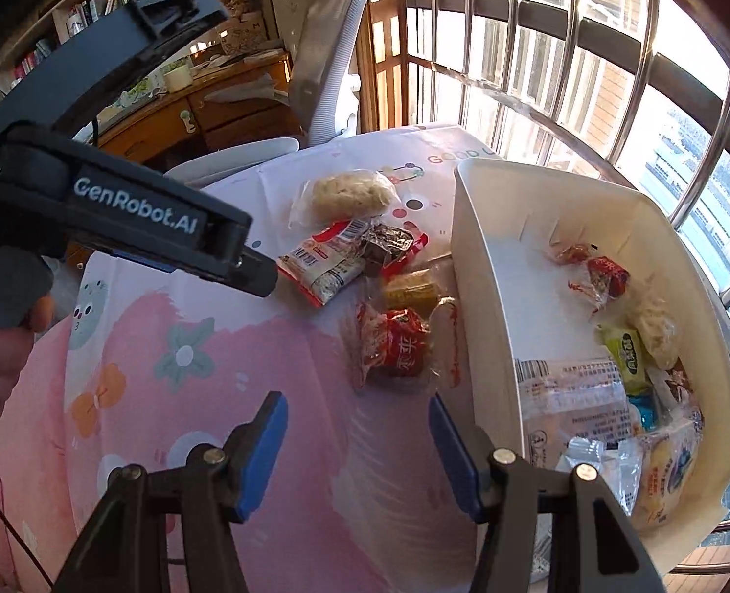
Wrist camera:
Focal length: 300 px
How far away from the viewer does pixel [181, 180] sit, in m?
0.376 metres
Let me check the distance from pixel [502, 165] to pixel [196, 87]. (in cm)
96.1 centimetres
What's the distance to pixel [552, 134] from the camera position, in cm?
34.5 centimetres
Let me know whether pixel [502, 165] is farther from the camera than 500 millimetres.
no
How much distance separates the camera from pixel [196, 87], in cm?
66.1 centimetres
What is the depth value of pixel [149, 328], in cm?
25.4 centimetres
